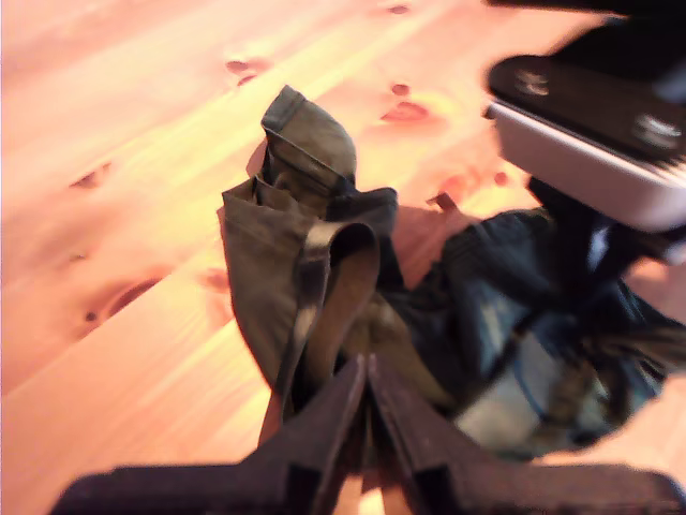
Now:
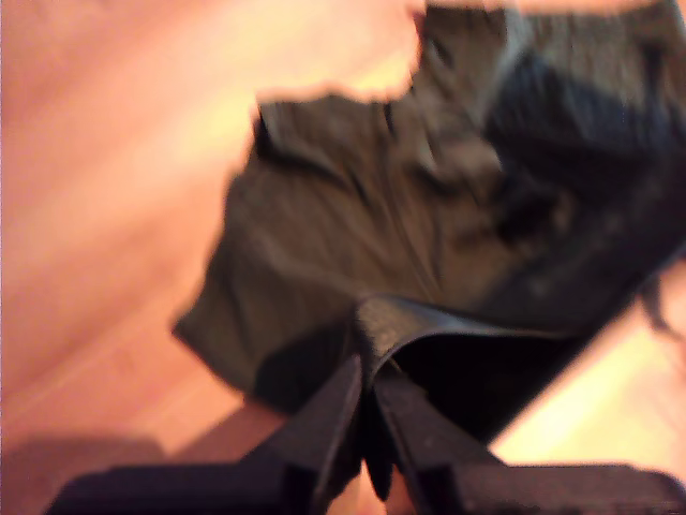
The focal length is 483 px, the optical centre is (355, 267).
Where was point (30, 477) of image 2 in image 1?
out of view
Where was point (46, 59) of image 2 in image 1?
out of view
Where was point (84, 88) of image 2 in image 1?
out of view
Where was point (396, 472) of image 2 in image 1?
on the gripper
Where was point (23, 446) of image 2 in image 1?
out of view
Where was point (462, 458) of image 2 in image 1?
on the gripper
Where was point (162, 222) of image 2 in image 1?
out of view
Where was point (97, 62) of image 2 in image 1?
out of view
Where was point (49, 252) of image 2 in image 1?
out of view
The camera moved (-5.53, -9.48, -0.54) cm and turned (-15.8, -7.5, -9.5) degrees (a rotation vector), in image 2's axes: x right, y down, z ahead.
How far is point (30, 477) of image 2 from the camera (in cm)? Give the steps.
Same point in image 1: out of view, so can't triangulate
Depth ≈ 25.7 cm
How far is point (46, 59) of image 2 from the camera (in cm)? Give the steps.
Same point in image 1: out of view, so can't triangulate
Depth ≈ 31.2 cm
